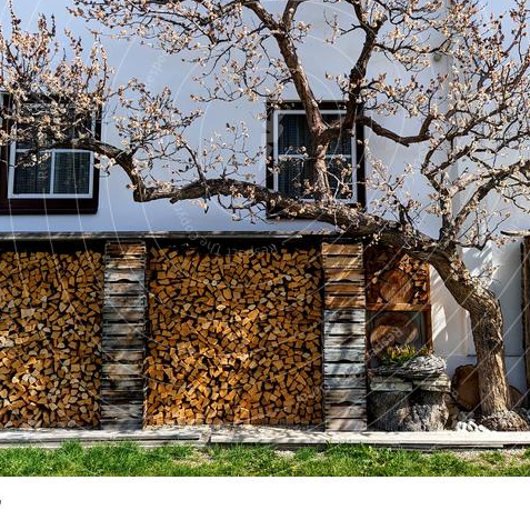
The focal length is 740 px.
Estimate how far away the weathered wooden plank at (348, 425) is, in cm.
698.0
